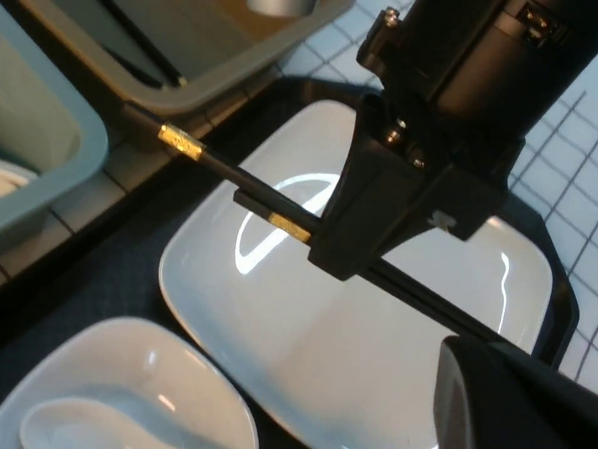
Tell me the distance from the viewpoint to the spot at (384,206). [inches] Format: JSON -> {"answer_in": 8.7}
Length of the straight line joining the spot at (76,250) and the spot at (128,422)? [inches] Format: JSON -> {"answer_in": 4.6}
How far is the spot at (578,306) from where the picture was taken? [inches] Format: JSON -> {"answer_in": 17.8}
Tell me the distance from the viewpoint to the spot at (288,128). [inches] Format: JSON -> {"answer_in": 17.6}
In this picture, how far from the camera is the spot at (274,314)? [inches] Format: JSON -> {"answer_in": 14.5}
Report the depth value at the spot at (76,250). [inches] Format: JSON -> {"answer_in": 13.9}
how far away is the spot at (128,422) from the camera in this shot
[inches] Format: JSON -> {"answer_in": 11.8}
